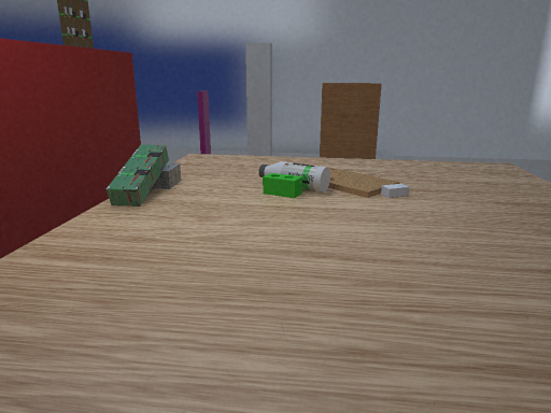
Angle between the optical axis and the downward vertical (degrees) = 72
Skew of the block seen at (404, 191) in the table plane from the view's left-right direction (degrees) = 20
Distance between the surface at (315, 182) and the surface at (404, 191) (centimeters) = 17.9
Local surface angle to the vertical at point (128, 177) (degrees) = 72
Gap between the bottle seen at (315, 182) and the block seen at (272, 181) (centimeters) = 0.7
